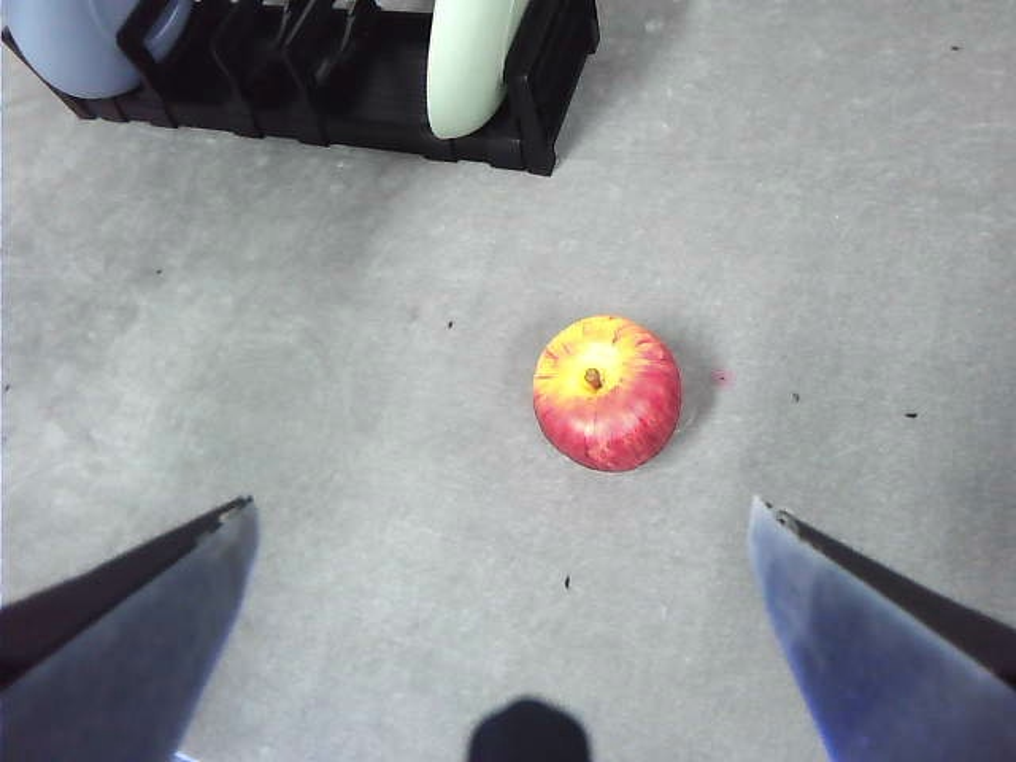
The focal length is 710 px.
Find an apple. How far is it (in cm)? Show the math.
Pixel: (607, 392)
Endpoints: (607, 316), (607, 470)
Size in pixels = 470 - 316 = 154 px
Physical size ≈ 7.2 cm
Distance = focal length * physical size / size in pixels = 710 * 7.2 / 154 = 33.2 cm
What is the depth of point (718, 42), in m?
0.47
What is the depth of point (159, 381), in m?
0.45
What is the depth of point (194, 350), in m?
0.45
